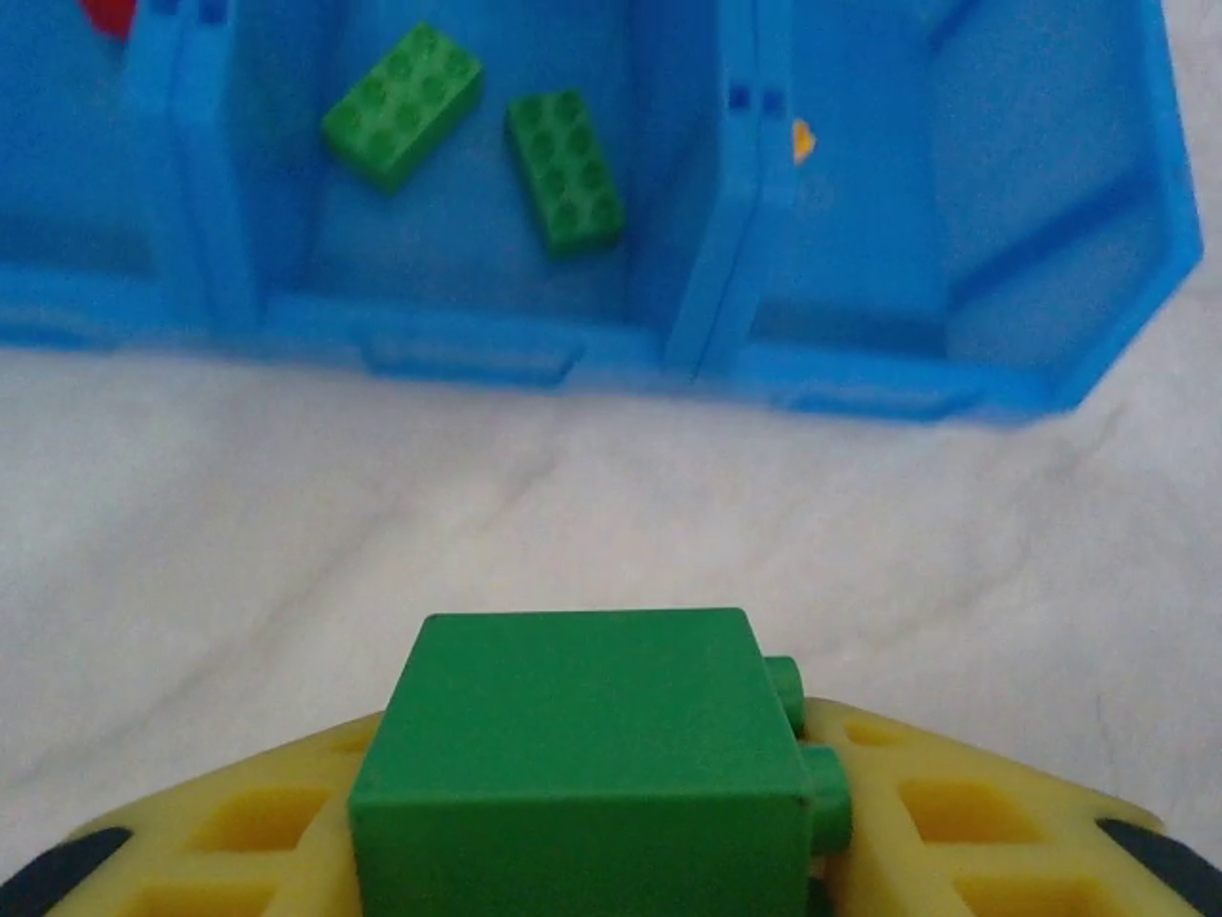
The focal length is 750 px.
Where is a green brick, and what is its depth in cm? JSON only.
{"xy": [396, 115], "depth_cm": 28.5}
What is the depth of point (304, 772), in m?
0.072
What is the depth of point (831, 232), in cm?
34.1
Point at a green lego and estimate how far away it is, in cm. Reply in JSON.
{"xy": [592, 765], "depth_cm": 6.5}
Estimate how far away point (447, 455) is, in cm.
28.8
